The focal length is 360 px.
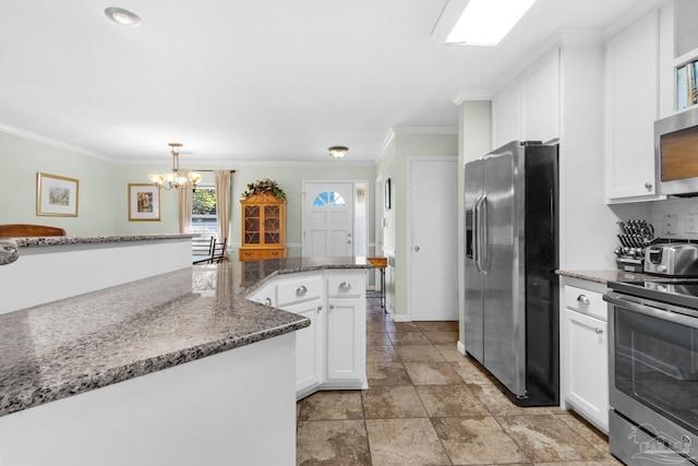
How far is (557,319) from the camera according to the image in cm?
229

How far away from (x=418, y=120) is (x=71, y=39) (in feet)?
10.4

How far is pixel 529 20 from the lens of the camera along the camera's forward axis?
221 cm

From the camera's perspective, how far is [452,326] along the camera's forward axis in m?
4.17

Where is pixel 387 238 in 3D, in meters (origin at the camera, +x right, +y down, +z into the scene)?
(0.56, 0.08, 5.23)

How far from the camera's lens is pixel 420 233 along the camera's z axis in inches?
174

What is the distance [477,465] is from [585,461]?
54cm

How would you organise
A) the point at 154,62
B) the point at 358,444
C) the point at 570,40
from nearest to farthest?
1. the point at 358,444
2. the point at 570,40
3. the point at 154,62

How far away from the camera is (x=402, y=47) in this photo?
2.53 m

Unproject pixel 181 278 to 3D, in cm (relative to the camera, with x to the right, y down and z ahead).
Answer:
(-79, 22, 171)

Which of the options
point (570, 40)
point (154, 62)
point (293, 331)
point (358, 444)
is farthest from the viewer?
point (154, 62)

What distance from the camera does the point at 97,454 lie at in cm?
61

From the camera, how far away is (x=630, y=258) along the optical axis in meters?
2.11

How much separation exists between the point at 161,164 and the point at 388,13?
18.5 ft

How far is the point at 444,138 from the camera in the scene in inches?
176

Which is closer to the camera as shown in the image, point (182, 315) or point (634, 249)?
point (182, 315)

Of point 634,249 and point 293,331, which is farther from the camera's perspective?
point 634,249

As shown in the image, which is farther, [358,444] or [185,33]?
[185,33]

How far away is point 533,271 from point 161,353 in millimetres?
2243

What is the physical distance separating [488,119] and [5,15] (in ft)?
11.6

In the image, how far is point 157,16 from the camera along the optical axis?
84.8 inches

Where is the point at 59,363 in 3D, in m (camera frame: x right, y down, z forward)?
(-0.49, 0.22, 0.61)

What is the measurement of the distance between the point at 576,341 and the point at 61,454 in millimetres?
2371
